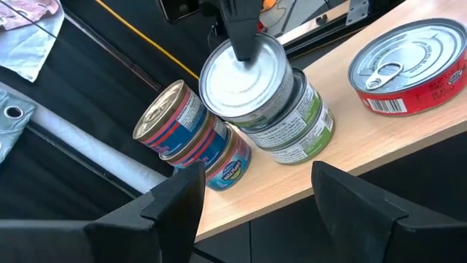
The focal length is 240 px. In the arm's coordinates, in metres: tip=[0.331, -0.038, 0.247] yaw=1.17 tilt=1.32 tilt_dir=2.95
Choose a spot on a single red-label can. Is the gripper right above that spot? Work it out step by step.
Single red-label can: at (412, 69)
Going straight down, the gripper lands at: (349, 262)
Error right in the image ≈ 0.110 m
Error up in the image ≈ 0.111 m
Image right, in the arm's axes = (cos(yaw), sin(yaw)) = (cos(1.17), sin(1.17)) = (0.390, 0.921)
Image up, in the arm's axes = (-sin(yaw), cos(yaw)) = (-0.921, 0.390)
Move = error right * image right + error up * image up = 0.110 * (0.390, 0.921) + 0.111 * (-0.921, 0.390) = (-0.059, 0.145) m
Target = tip + move = (0.331, -0.038) + (-0.059, 0.145) = (0.272, 0.107) m
Length of the move = sqrt((-0.059)^2 + 0.145^2) = 0.157 m
Lined up (within 0.02 m)? 0.157 >= 0.02, so no
